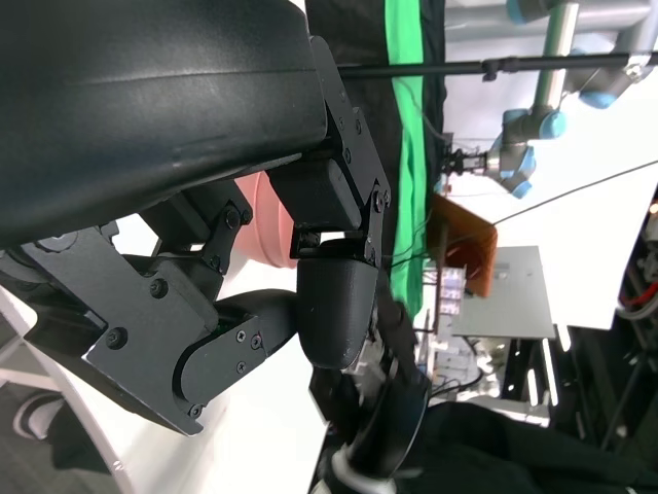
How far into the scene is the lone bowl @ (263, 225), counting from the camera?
Around 35 centimeters
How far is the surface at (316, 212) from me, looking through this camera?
Around 13 centimeters
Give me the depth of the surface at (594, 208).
Around 182 centimeters
